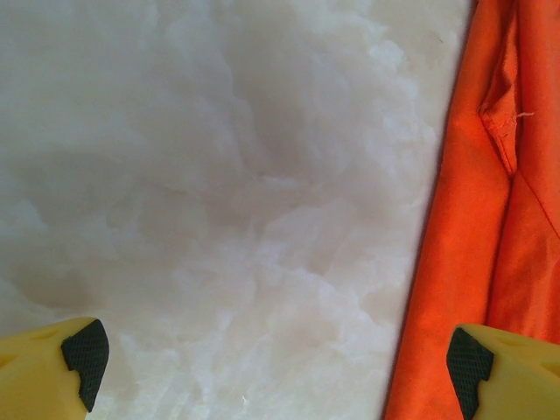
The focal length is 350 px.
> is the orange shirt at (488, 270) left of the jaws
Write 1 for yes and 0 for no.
0
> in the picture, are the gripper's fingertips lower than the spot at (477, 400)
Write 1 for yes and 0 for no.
0.
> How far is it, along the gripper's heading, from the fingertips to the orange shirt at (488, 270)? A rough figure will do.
About 8 centimetres.
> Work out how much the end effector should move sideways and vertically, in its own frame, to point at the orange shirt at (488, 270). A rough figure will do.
Right by 12 centimetres, down by 4 centimetres.
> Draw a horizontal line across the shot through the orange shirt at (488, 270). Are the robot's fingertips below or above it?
Below.
